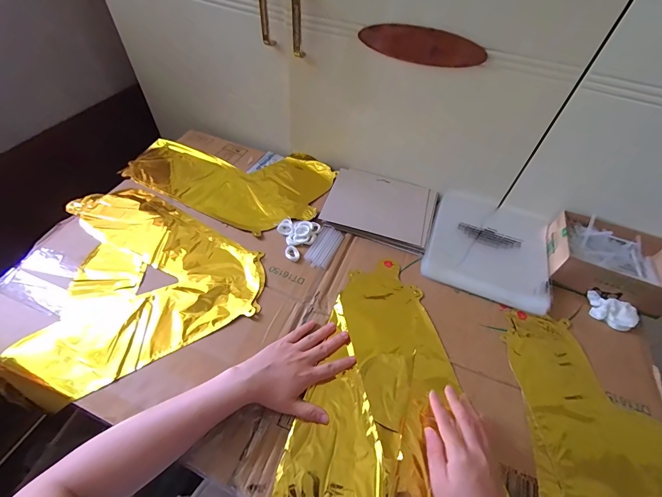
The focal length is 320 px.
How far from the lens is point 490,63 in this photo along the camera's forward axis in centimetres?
57.9

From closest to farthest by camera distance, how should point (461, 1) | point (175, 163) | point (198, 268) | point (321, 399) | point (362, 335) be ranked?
point (321, 399), point (362, 335), point (198, 268), point (461, 1), point (175, 163)

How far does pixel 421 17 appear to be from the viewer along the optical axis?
614mm

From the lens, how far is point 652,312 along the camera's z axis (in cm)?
53.1

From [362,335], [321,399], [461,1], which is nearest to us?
[321,399]

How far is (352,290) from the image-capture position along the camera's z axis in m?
0.527

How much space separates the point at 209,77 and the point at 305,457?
115.2 centimetres

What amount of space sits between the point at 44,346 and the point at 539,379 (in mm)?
711

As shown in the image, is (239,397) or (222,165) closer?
(239,397)

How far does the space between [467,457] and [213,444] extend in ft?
0.983

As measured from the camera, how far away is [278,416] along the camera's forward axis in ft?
1.372

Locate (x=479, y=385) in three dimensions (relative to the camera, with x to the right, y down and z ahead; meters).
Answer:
(0.208, 0.191, 0.454)

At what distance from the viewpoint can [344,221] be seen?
0.631 meters

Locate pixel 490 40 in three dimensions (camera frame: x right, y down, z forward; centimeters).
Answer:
(31.1, -40.6, 63.4)

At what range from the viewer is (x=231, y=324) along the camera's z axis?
0.486 m

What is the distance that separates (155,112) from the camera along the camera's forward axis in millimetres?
1037

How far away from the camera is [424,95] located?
2.068 ft

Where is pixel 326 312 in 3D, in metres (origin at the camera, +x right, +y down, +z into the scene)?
(-0.008, 0.100, 0.510)

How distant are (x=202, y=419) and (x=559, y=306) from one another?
567mm

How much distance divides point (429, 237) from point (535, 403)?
11.71 inches

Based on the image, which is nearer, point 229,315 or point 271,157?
point 229,315

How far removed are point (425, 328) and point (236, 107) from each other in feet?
3.623

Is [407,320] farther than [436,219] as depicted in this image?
No
